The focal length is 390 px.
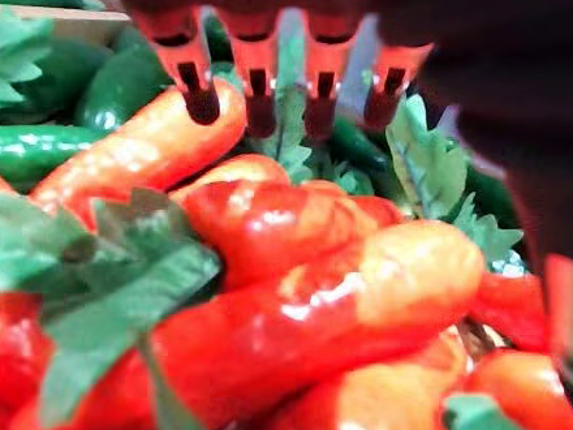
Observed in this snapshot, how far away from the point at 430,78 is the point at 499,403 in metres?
0.087

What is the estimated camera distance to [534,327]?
0.135 metres

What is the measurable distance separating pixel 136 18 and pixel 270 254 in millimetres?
74

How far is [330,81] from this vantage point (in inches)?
4.69

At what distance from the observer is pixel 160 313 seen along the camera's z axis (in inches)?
4.57

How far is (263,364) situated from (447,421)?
5.1 cm

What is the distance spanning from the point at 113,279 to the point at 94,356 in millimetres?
29

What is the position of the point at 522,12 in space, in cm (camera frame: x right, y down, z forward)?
(2.8, -2.4, 4.7)

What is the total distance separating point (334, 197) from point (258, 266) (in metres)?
0.039

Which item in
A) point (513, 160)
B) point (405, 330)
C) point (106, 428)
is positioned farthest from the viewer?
point (405, 330)

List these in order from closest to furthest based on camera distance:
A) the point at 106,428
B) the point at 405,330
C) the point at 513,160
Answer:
the point at 513,160 < the point at 106,428 < the point at 405,330

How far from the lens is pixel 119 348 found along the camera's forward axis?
0.104 m

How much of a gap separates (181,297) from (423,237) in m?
0.080

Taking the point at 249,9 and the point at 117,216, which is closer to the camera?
the point at 249,9

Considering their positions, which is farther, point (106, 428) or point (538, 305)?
point (538, 305)

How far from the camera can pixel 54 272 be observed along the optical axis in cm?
10.5

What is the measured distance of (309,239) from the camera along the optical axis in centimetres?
13.1

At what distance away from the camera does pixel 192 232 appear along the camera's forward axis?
134 mm

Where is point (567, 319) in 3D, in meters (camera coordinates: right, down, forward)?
(0.047, 0.018, 0.064)

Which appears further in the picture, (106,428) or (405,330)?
(405,330)

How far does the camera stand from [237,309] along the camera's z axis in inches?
4.45

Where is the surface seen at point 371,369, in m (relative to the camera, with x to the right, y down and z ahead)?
(0.027, 0.048, 0.120)

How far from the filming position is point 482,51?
5.2cm
